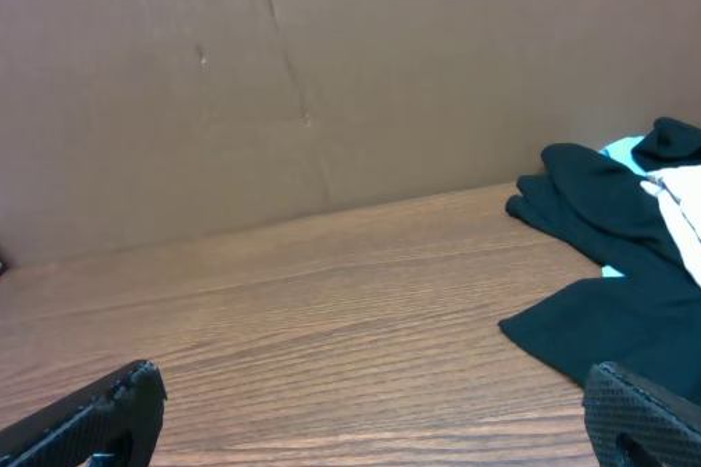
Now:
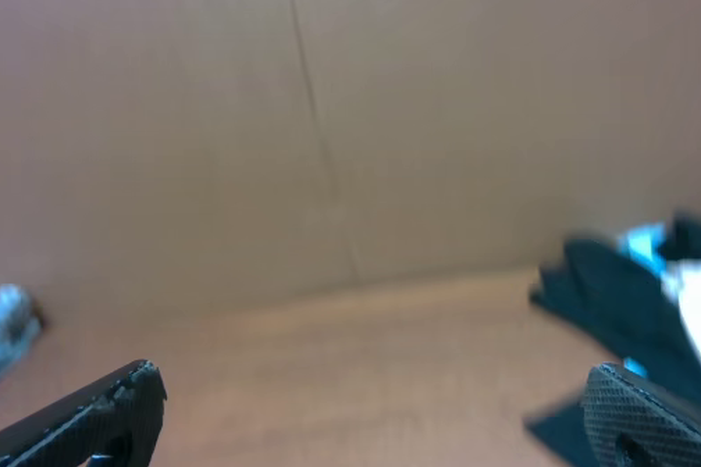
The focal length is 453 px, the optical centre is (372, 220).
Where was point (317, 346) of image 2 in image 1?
[290, 268]
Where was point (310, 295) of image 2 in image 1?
[283, 220]
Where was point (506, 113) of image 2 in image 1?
[485, 14]
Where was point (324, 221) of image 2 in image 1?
[293, 141]
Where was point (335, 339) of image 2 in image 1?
[309, 260]
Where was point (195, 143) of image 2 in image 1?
[146, 56]
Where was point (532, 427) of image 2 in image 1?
[508, 333]
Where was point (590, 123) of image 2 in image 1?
[574, 23]
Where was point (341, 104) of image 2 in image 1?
[304, 7]
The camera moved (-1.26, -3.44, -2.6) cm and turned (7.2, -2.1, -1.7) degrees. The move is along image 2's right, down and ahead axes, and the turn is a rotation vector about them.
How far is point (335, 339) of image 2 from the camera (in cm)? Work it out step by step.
Same point in image 1: (309, 260)
Lens distortion: small
With the camera's turn undone = (309, 260) rotated by (-7.2, 2.1, 1.7) degrees = (323, 316)
Parallax in y = 316 - 339 = -23 px
Pixels from centre = 316 - 220 = 96 px
Depth = (focal length * move down - pixels from centre * move ahead) / parallax = (453 * (-3.44) - 96 * (-2.6)) / (-23) = (-1558.32 - (-249.6)) / (-23) = -1308.72 / (-23) = 56.9 cm
